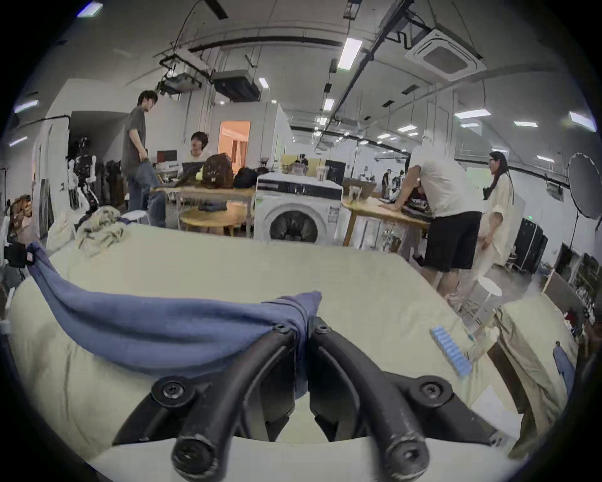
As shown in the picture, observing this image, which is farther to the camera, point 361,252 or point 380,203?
point 380,203

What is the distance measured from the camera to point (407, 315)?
0.480 meters

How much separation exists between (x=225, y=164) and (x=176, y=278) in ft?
3.157

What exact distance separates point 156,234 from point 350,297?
0.980 m

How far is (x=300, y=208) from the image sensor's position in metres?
1.188

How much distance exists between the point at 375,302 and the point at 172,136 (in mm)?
6320

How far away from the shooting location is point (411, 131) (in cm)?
554.4

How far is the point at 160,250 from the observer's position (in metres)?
0.616

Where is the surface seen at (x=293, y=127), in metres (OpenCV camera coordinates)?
(-0.306, -4.890, 6.713)

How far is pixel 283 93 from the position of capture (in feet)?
18.886

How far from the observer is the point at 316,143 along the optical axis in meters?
6.909

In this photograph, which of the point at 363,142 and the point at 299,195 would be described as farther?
the point at 363,142

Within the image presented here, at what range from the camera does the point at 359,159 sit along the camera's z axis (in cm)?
699.0

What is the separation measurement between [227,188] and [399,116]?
26.661 feet

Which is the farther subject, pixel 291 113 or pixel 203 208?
pixel 291 113

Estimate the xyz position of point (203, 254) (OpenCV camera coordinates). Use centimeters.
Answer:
(-40.7, 5.3, 66.9)

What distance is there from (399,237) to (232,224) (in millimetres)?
1988

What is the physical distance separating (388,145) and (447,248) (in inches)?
307.18

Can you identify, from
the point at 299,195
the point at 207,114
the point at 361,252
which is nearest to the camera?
the point at 361,252

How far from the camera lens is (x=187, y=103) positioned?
3.826 meters

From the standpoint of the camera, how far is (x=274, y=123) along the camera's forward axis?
16.432 feet

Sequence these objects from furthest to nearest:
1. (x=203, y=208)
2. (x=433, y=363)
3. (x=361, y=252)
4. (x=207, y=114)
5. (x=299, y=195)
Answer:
(x=207, y=114), (x=203, y=208), (x=299, y=195), (x=361, y=252), (x=433, y=363)

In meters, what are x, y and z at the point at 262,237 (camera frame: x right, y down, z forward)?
(-0.286, -0.026, 1.294)
